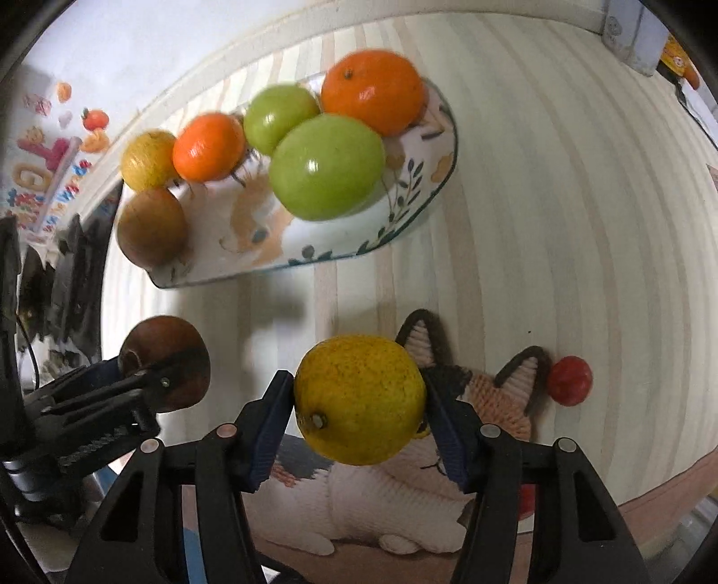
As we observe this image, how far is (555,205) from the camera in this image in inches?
5.03

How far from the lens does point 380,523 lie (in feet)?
0.46

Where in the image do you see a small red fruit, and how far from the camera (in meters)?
(570, 380), 0.104 meters

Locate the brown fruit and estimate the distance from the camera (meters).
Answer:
(168,360), 0.125 meters

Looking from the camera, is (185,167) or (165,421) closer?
(185,167)

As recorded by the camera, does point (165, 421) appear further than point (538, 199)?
Yes

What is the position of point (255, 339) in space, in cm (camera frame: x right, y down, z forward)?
(-6.9, 2.4, 17.9)

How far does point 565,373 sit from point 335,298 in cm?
13.6

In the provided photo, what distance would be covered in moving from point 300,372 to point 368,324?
0.06 m

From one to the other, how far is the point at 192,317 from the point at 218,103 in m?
0.26

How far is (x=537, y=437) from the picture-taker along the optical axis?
11.9cm

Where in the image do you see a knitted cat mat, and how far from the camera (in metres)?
[494,391], 0.131 metres

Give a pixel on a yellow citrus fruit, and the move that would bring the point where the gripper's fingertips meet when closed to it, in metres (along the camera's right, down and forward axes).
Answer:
(359,398), offset (0.000, -0.006, -0.041)

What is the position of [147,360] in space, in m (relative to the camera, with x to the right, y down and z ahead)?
(-0.123, 0.033, 0.126)

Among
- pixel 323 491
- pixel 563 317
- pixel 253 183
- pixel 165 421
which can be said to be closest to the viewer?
pixel 563 317

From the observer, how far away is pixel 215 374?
189 millimetres

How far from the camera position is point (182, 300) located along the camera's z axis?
0.21 metres

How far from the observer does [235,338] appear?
0.607ft

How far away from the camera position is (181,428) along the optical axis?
19.9cm

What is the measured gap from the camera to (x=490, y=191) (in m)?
0.14

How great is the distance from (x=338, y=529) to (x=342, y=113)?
262 mm
